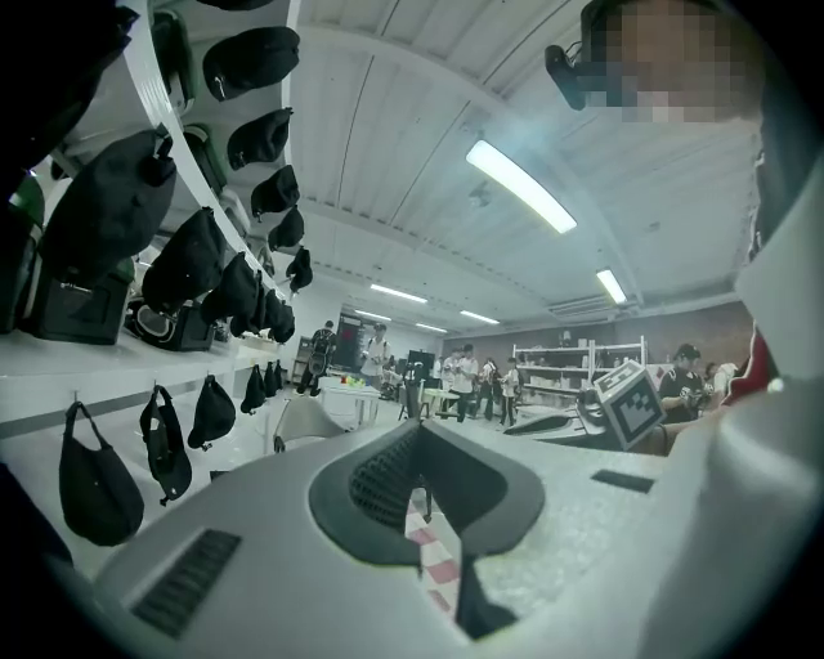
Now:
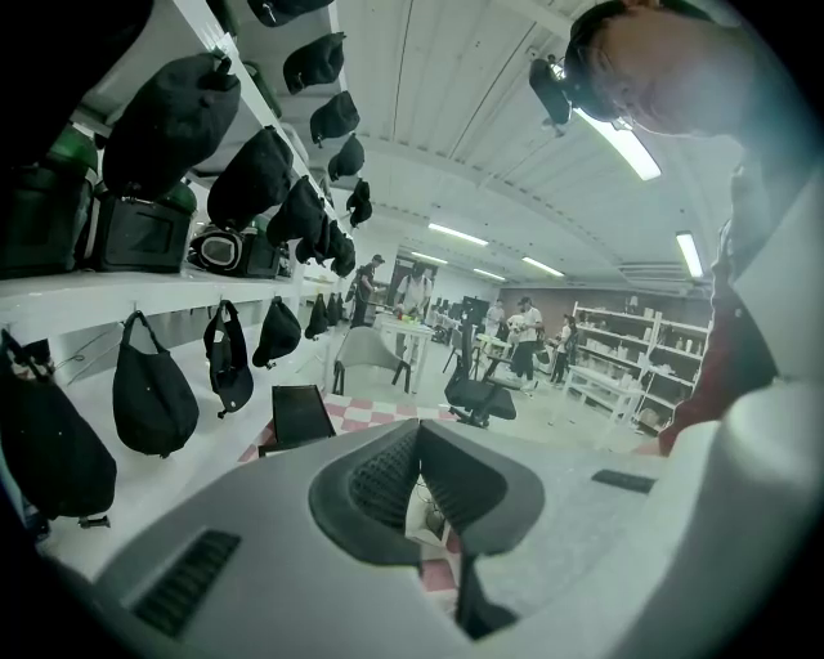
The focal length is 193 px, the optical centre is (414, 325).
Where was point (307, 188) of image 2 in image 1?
[242, 267]
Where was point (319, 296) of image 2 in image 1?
[255, 368]
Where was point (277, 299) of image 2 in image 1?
[210, 378]
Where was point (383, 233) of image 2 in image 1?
[327, 292]
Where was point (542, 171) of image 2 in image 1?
[471, 235]
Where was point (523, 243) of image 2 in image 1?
[459, 298]
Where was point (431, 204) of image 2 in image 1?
[373, 265]
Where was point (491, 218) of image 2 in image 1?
[428, 277]
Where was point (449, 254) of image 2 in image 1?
[392, 311]
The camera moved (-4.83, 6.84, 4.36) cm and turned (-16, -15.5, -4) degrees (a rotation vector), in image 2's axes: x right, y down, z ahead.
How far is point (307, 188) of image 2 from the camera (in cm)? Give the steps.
Same point in image 1: (242, 267)
Lens distortion: too large to triangulate
Depth ≈ 48.9 cm
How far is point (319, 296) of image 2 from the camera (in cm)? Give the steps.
Same point in image 1: (255, 368)
Lens distortion: too large to triangulate
Depth ≈ 100.6 cm
